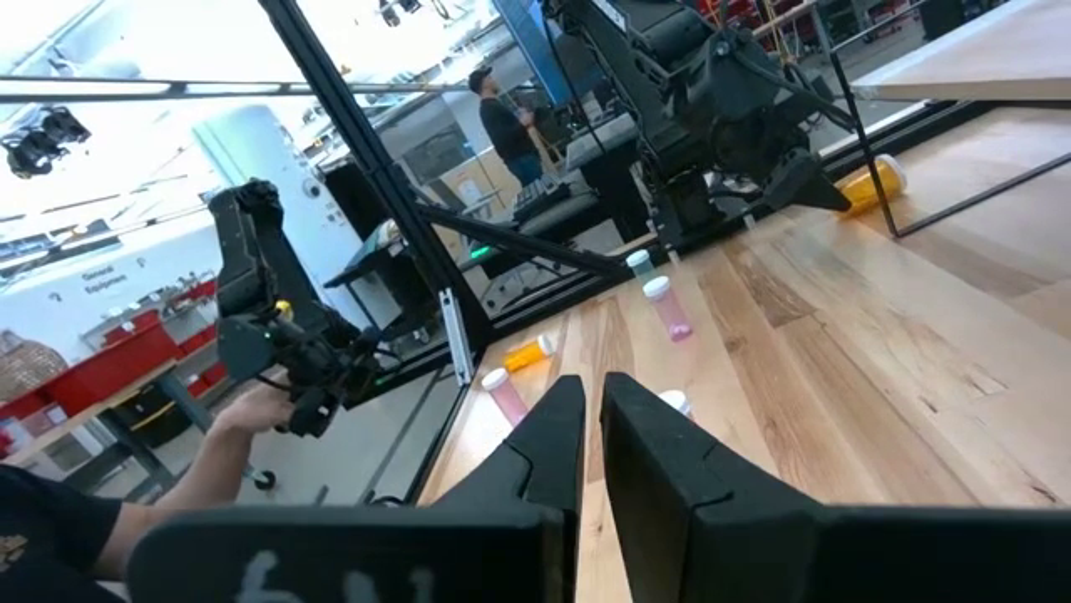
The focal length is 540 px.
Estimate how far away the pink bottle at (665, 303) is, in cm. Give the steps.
Physical span: about 6.2 cm
Opposite edges: (653, 279), (682, 337)
Span in pixels = sqrt((682 - 653)^2 + (337 - 279)^2) = 65 px
Distance = focal length * physical span / span in pixels = 540 * 6.2 / 65 = 51.5 cm
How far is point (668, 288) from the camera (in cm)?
51.4
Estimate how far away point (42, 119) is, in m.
2.972
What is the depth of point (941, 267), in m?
0.416
